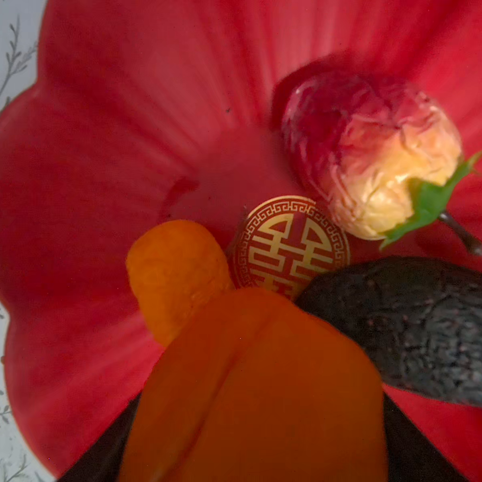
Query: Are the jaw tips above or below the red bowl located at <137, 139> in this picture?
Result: below
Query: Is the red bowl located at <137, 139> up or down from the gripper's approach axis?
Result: up
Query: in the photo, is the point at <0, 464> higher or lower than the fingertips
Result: lower
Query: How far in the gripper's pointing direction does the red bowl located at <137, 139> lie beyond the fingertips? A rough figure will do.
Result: 7 centimetres
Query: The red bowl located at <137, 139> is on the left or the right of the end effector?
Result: left
